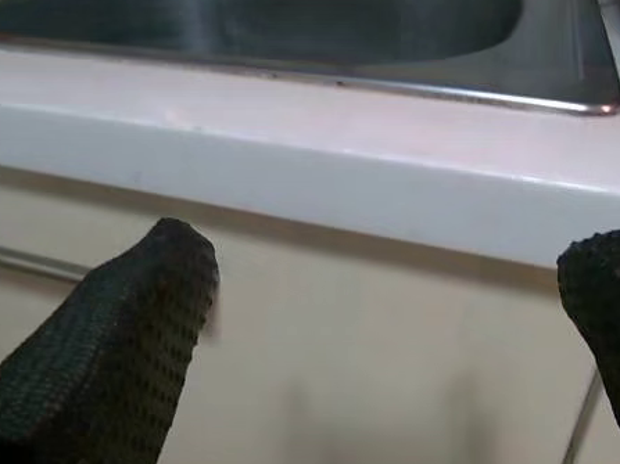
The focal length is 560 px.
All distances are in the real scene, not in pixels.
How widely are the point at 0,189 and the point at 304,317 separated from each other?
6.83 inches

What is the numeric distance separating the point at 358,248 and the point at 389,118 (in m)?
0.058

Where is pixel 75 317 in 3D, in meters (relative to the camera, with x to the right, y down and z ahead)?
(-0.029, 0.011, 0.072)

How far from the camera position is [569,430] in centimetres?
26.5

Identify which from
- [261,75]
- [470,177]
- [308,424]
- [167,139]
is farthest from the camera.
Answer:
[308,424]

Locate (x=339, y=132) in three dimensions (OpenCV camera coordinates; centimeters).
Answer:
(1.2, -4.0, 21.9)

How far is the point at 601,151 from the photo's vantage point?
0.658 feet

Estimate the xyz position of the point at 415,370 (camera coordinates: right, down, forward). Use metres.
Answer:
(0.053, 0.069, 0.278)

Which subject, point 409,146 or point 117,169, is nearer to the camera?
point 409,146

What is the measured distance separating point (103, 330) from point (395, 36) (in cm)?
61.3

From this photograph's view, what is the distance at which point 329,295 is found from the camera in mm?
268

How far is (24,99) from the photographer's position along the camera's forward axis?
26.3 centimetres

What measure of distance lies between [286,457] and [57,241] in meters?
0.195

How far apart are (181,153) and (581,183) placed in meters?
0.155

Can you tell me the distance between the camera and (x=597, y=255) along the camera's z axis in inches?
3.47

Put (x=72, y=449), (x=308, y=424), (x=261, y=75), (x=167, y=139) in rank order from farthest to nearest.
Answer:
(x=308, y=424) → (x=261, y=75) → (x=167, y=139) → (x=72, y=449)

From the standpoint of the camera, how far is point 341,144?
0.210 metres

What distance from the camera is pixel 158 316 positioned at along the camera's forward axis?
8.0cm

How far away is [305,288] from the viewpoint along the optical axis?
10.66 inches

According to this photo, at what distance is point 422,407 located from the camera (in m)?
0.293

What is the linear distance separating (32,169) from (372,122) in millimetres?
163

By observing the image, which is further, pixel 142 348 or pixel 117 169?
pixel 117 169

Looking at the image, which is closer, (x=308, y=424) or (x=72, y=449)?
(x=72, y=449)
